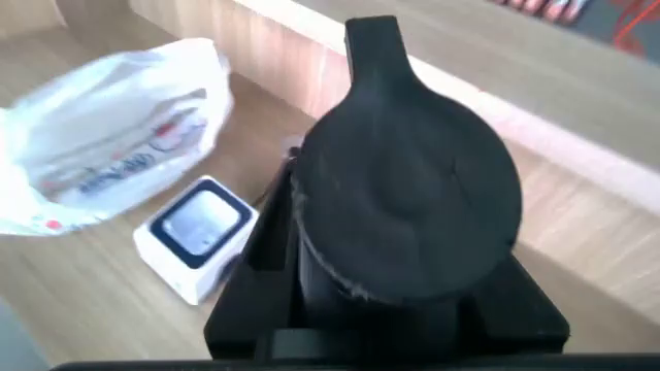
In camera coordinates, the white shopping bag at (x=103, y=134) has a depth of 494mm.
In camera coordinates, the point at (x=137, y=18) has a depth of 718mm.
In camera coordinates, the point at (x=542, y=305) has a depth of 70mm.
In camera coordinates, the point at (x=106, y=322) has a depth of 339mm.
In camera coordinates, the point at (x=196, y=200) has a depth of 397mm.
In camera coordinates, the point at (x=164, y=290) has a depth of 372mm.
